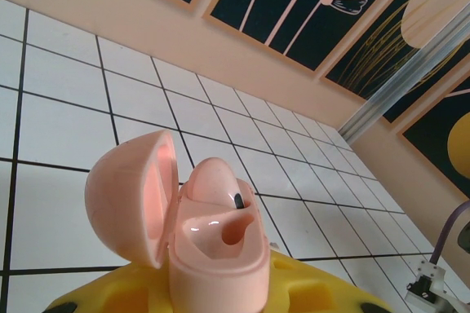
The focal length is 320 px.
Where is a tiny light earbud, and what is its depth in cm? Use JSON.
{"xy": [211, 183], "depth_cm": 8.1}
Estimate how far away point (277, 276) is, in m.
0.07
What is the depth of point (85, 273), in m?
0.24
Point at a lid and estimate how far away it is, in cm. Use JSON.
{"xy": [131, 185], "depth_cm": 6.1}
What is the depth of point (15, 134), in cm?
29.3
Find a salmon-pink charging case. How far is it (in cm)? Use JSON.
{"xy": [140, 216], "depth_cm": 6.0}
